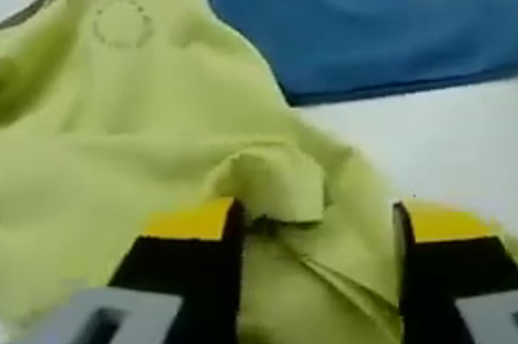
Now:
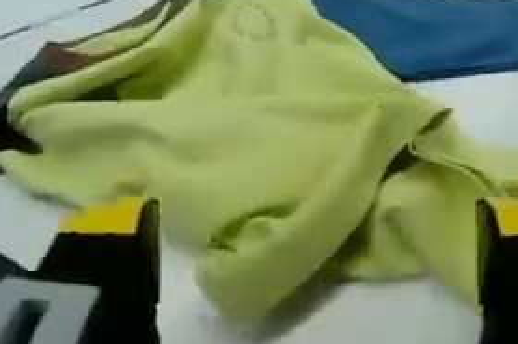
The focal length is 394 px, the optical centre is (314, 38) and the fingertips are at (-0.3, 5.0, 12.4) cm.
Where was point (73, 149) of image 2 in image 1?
out of view
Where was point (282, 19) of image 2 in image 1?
[161, 19]
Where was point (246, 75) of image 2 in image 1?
[98, 97]
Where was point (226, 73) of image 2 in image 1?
[82, 92]
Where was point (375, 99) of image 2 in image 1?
[242, 143]
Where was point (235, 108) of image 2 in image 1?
[61, 148]
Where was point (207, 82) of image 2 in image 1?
[60, 103]
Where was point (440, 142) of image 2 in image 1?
[342, 201]
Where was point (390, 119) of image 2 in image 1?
[254, 181]
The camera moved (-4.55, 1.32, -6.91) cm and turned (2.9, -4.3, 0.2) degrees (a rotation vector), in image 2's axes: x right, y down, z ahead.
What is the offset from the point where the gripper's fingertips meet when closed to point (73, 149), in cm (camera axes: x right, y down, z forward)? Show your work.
Same point in image 1: out of view, so can't triangulate
Estimated depth ≈ 17.2 cm
Right of the camera ≈ -12.6 cm
Down from the camera ≈ 5.8 cm
Offset = (right, down, depth) − fingertips = (-12.6, 5.8, 17.2) − (-0.3, 5.0, 12.4) = (-12.3, 0.8, 4.8) cm
Between the fingers? no
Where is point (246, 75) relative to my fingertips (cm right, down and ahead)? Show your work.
Same point in image 1: (98, 97)
Lens distortion: too large to triangulate
Estimated depth ≈ 24.5 cm
Right of the camera = (x − centre x) × depth / focal length = (246 − 314) × 24.5 / 394 = -4.2 cm
Down from the camera = (y − centre y) × depth / focal length = (75 − 38) × 24.5 / 394 = 2.3 cm
Offset = (right, down, depth) − fingertips = (-4.2, 2.3, 24.5) − (-0.3, 5.0, 12.4) = (-3.9, -2.7, 12.1) cm
Between the fingers? no
